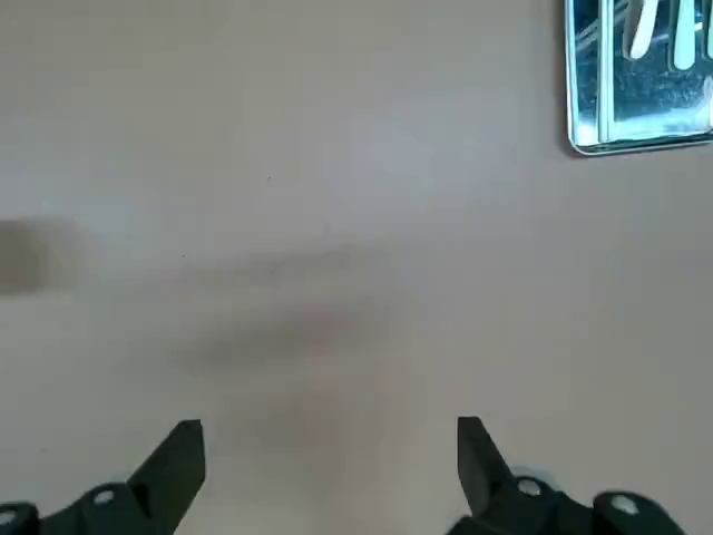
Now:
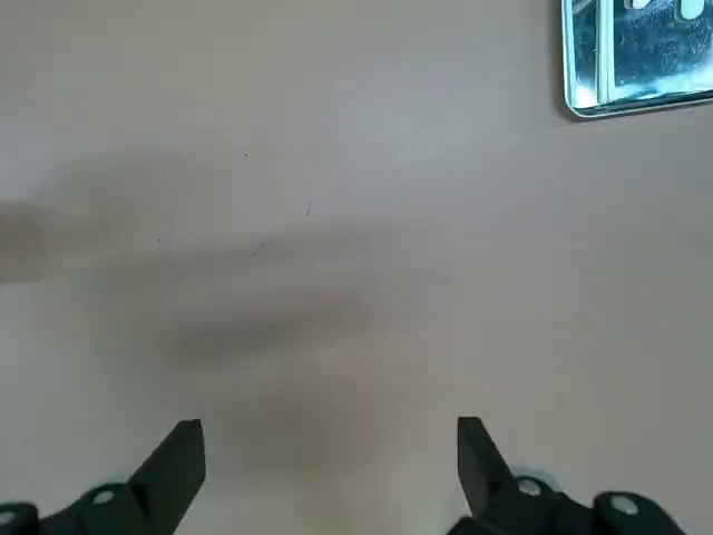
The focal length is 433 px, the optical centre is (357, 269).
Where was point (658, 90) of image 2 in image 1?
[655, 132]
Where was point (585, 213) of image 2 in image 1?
[586, 243]
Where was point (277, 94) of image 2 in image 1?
[301, 122]
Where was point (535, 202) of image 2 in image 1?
[539, 231]
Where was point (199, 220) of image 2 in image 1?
[221, 237]
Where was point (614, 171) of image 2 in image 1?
[613, 204]
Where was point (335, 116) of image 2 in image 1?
[354, 145]
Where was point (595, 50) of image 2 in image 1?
[596, 94]
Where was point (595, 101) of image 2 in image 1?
[596, 140]
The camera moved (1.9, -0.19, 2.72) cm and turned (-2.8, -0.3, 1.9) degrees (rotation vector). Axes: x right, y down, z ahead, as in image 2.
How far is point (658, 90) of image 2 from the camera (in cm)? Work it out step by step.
Same point in image 1: (655, 132)
Lens distortion: small
Without the rotation = (655, 132) rotated by (2.8, 0.3, -1.9) degrees = (658, 98)
Shift in y = 98 − 90 = 8 px, too small to triangulate
Estimated depth ≈ 49.0 cm
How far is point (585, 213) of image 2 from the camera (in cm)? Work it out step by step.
Same point in image 1: (586, 243)
Lens distortion: small
Without the rotation = (586, 243) rotated by (2.8, 0.3, -1.9) degrees = (589, 214)
Shift in x = 589 − 585 = 4 px, too small to triangulate
Estimated depth ≈ 52.1 cm
